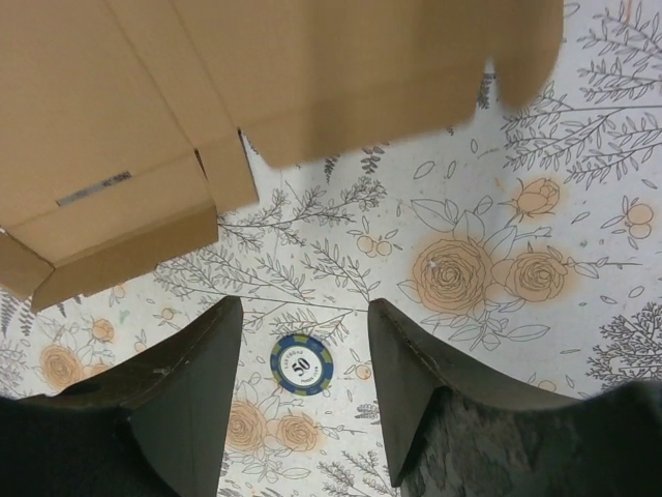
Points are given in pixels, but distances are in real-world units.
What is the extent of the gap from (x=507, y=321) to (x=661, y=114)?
0.116 metres

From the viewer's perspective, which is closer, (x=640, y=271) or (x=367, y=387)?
(x=640, y=271)

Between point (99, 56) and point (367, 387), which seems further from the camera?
point (367, 387)

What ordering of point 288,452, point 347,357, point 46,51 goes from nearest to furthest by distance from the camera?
point 46,51, point 347,357, point 288,452

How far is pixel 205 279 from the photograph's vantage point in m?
0.276

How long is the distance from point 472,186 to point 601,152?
58mm

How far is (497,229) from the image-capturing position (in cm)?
23.0

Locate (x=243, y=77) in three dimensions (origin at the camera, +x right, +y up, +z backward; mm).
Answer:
(-45, 88, -228)

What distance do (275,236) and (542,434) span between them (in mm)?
221

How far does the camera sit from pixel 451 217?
0.234m

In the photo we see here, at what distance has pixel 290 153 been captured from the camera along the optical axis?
0.245 m

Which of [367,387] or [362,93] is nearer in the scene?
[362,93]

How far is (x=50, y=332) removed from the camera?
318mm

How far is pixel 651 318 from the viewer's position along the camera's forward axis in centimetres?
22.3

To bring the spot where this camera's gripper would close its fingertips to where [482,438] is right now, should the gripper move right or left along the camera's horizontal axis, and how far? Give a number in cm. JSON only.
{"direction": "right", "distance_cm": 2.7}

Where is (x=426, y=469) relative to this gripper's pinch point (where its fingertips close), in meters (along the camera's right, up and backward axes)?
(0.026, -0.019, 0.069)

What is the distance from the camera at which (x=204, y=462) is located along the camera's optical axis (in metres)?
0.097

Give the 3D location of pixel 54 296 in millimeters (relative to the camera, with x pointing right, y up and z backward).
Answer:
(-175, -30, -271)

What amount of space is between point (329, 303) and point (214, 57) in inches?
5.72

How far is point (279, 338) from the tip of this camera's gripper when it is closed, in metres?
0.131

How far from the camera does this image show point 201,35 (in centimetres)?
21.4

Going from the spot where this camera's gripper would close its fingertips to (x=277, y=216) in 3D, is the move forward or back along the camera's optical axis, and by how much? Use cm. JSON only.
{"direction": "forward", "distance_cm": 10.7}

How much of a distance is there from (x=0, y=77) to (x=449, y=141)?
0.730 ft

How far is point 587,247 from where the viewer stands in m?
0.222

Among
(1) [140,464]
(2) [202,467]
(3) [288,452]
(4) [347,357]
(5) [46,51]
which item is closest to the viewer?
(1) [140,464]

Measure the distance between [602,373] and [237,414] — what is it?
0.706 ft

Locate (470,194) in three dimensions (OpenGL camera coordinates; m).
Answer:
(0.069, 0.027, -0.229)
